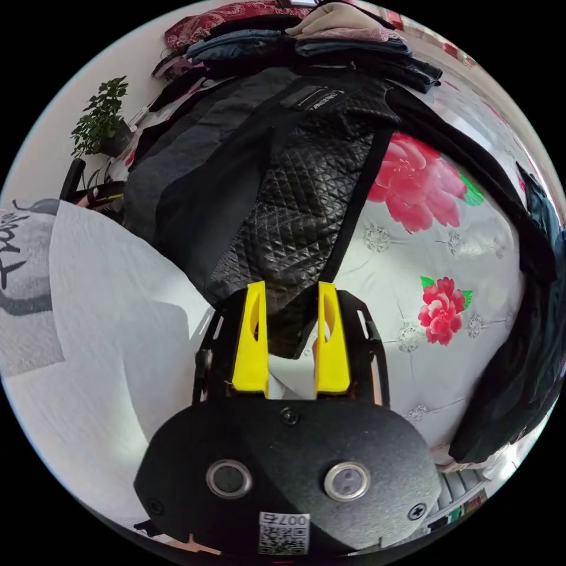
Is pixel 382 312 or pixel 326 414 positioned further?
pixel 382 312

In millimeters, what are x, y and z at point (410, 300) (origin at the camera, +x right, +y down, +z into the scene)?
(169, 16, 183)

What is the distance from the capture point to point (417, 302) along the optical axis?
18.1cm

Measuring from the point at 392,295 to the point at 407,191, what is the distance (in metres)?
0.164

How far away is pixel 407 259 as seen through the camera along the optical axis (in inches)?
7.35

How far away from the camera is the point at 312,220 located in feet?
0.676

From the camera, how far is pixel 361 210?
0.670ft

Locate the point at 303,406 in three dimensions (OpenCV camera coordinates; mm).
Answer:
(6, 39, 47)

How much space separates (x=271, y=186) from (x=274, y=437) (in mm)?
270

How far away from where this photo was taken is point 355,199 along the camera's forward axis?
0.646 ft

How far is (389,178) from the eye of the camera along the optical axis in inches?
7.54

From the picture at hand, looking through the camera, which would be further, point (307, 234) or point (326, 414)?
point (307, 234)

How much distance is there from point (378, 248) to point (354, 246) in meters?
0.035

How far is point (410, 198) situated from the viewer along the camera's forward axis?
0.184m

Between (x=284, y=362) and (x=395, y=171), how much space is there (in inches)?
13.57

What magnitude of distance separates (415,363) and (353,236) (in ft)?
0.656

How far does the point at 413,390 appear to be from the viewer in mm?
171

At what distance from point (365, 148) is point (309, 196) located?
5.27 inches

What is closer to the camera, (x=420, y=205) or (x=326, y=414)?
(x=326, y=414)

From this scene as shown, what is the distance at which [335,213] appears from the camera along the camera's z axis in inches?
7.87

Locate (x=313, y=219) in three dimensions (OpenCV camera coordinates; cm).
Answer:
(4.0, -9.2, 20.6)
